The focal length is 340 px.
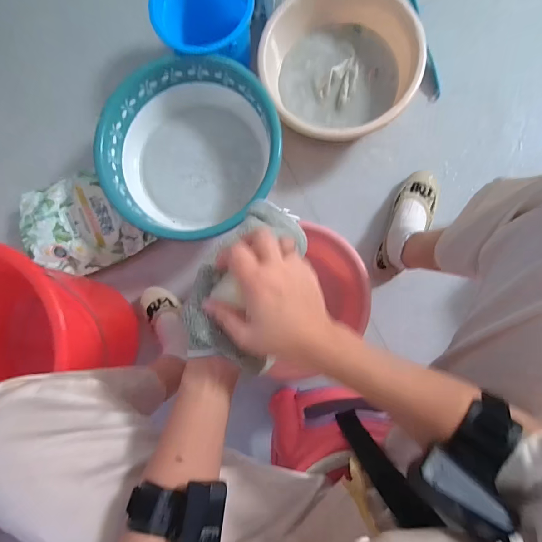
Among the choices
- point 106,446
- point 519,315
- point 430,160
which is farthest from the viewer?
point 430,160

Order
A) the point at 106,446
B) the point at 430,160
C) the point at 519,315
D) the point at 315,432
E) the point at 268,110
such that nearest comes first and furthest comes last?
1. the point at 519,315
2. the point at 106,446
3. the point at 315,432
4. the point at 268,110
5. the point at 430,160

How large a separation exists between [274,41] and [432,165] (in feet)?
1.38

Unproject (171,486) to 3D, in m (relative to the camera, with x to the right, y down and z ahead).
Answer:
(-0.088, 0.193, 0.295)

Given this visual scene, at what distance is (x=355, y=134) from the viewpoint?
715 mm

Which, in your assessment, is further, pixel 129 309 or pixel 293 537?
pixel 129 309

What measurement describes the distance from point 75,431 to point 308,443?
0.31 m

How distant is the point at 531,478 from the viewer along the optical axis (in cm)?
20.9

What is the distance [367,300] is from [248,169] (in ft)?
1.25

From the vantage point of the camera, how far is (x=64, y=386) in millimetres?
394

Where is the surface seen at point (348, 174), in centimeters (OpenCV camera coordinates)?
(18.4, -22.1, 79.7)

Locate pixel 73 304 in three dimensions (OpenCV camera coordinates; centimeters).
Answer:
(-30.9, 5.6, 55.3)

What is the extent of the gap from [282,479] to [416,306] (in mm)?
476

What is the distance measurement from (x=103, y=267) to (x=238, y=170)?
0.38 metres

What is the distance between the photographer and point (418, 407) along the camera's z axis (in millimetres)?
255

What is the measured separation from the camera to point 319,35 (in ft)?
2.56

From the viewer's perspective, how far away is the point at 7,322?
689mm

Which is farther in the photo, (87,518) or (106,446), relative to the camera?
(106,446)

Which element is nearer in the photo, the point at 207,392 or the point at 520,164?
the point at 207,392

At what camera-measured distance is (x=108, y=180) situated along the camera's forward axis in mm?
716

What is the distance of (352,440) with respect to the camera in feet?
1.41

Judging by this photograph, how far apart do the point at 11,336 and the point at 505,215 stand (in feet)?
2.83

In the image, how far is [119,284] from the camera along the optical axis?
0.83m
